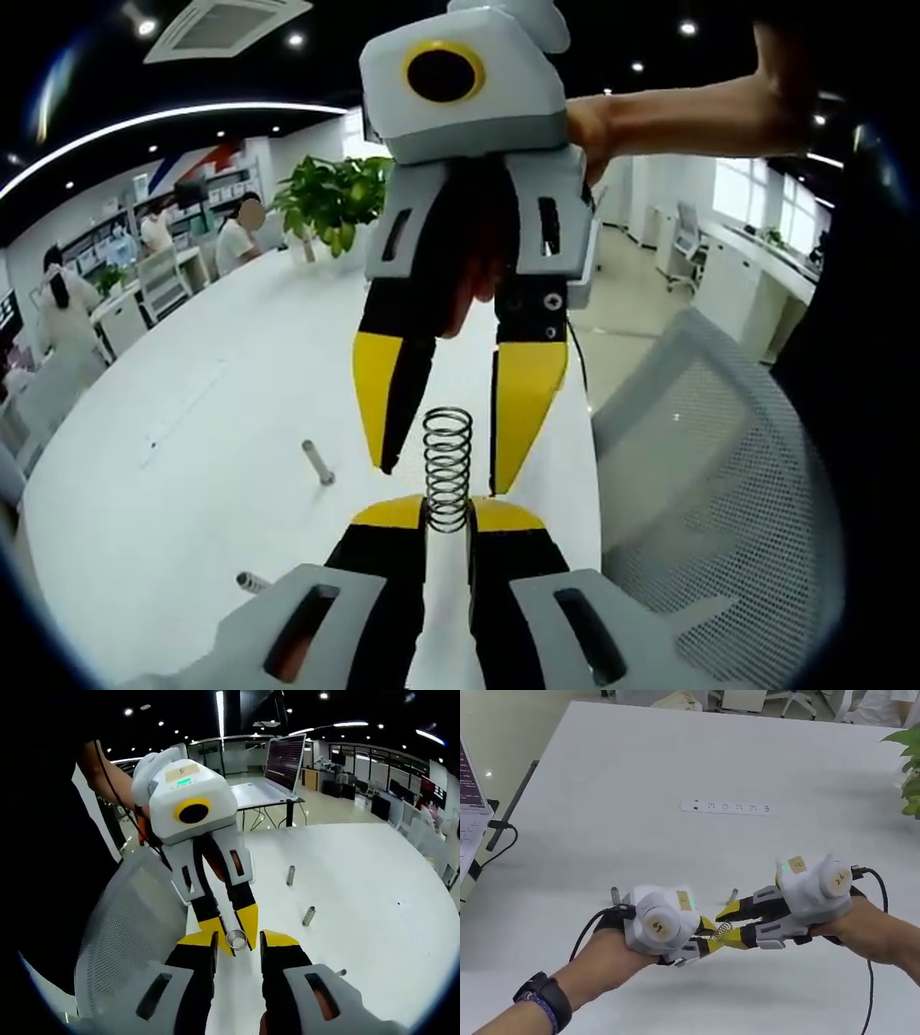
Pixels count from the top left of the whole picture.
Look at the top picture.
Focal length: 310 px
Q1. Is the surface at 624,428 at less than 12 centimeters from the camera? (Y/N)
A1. N

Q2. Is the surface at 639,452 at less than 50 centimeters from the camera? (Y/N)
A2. Y

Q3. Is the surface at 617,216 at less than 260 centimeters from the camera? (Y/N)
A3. N

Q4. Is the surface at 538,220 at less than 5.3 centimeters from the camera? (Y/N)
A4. N

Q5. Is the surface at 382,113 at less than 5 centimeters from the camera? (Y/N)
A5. N

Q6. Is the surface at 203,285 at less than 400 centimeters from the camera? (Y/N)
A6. Y

